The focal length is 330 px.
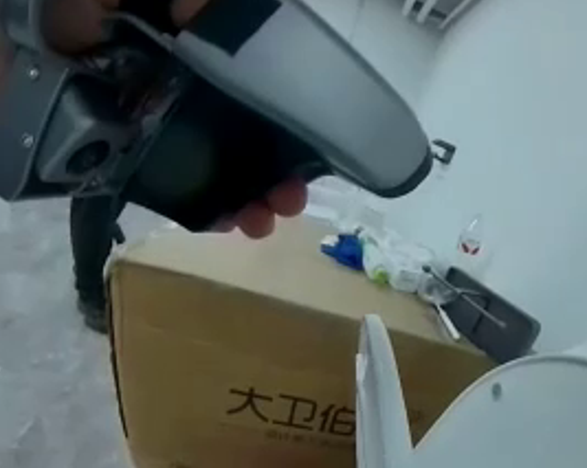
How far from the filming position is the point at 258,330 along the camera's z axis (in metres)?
0.542

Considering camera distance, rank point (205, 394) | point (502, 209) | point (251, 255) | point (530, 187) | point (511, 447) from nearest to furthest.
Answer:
point (511, 447), point (205, 394), point (251, 255), point (530, 187), point (502, 209)

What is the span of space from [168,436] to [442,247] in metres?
1.224

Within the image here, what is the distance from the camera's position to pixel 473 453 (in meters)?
0.244

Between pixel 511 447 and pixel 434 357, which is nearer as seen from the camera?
pixel 511 447

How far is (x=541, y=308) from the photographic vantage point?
59.7cm

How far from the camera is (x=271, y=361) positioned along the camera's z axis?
0.556m

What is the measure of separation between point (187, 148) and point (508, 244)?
3.157ft

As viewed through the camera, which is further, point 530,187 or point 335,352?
point 530,187

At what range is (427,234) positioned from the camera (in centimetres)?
162.5

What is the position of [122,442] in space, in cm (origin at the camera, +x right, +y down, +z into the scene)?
(-54.8, 55.1, 87.2)

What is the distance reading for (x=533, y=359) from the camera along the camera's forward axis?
0.241 metres

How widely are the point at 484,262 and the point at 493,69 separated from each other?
3.875ft

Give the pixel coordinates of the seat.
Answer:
[379,425]

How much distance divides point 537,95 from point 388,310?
0.991m

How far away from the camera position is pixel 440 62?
9.651 ft

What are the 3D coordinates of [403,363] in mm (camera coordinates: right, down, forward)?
(183, 221, 526)

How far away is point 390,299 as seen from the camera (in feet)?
2.137
